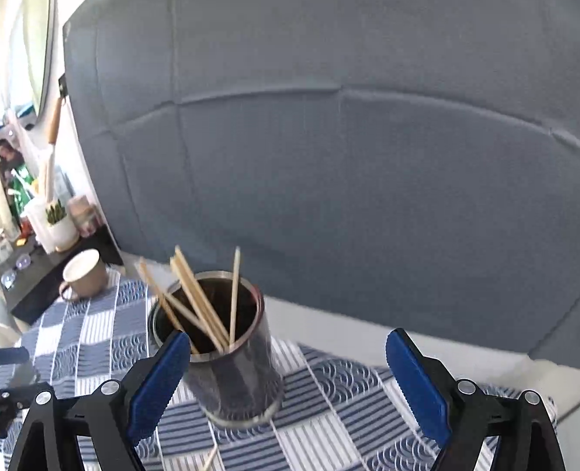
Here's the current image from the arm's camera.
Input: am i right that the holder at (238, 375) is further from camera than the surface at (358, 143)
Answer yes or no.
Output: no
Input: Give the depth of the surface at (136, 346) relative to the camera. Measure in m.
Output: 0.351 metres
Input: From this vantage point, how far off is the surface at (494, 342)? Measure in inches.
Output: 11.0 inches
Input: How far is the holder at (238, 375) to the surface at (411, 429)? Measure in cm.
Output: 22.4 centimetres
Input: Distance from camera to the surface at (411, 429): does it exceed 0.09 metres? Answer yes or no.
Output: yes
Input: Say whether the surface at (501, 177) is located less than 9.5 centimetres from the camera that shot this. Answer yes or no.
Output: no
